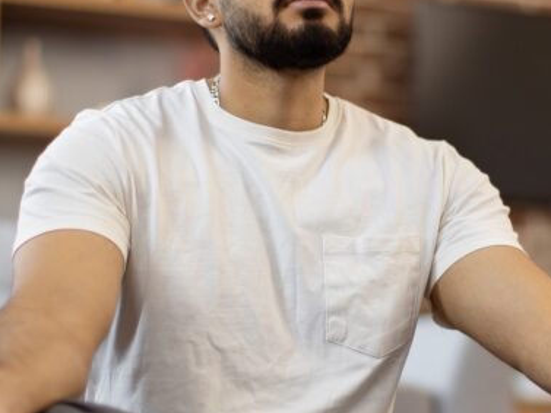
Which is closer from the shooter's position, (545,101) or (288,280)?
(288,280)

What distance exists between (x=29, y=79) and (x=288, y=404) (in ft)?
11.4

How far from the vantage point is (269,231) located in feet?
6.27

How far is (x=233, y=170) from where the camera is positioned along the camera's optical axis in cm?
194

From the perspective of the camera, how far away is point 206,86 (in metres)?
2.08

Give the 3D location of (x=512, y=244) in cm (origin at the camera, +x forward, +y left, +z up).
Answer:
(199, -28, -5)

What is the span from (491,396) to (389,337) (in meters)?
2.06

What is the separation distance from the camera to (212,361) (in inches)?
71.4

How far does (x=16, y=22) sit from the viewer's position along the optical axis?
5376 millimetres

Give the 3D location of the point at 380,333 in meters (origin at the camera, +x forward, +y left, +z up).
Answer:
(1.88, -0.12, -0.14)

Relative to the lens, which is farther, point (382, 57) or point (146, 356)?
point (382, 57)

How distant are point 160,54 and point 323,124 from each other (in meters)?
3.52

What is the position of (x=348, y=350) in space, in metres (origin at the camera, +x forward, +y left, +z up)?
(1.87, -0.08, -0.16)

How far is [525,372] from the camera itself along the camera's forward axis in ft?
6.21

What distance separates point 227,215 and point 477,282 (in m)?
0.30

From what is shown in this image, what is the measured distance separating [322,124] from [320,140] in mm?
46

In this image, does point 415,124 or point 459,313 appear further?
point 415,124

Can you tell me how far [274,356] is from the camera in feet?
6.01

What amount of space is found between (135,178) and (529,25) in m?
4.13

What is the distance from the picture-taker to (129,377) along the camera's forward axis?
1.85 meters

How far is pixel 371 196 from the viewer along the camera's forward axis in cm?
197
